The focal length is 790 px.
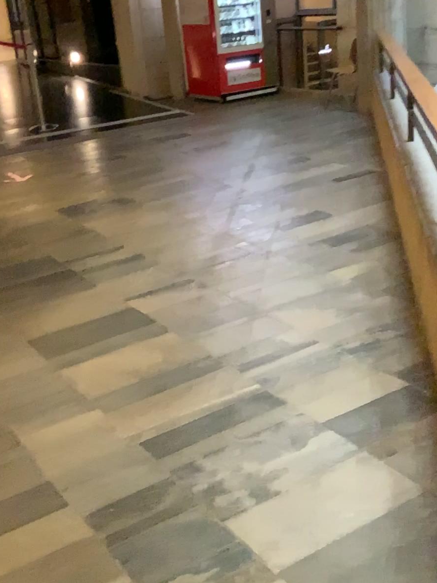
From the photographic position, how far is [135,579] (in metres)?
2.25

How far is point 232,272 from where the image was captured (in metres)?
4.49

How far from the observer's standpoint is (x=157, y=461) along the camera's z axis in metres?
2.81

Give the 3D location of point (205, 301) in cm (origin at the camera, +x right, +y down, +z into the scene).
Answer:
(-6, 5, 413)

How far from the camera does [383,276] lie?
4236 millimetres

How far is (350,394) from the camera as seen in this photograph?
3.11 metres

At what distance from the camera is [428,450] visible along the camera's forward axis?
2.70 m

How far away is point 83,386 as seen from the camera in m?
3.38

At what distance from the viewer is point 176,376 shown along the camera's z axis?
3398mm

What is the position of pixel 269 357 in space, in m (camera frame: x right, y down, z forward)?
(0.22, 0.29, 3.47)

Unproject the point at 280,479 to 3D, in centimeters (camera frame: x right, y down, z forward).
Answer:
(21, 63, 263)

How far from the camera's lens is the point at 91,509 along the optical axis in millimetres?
2577
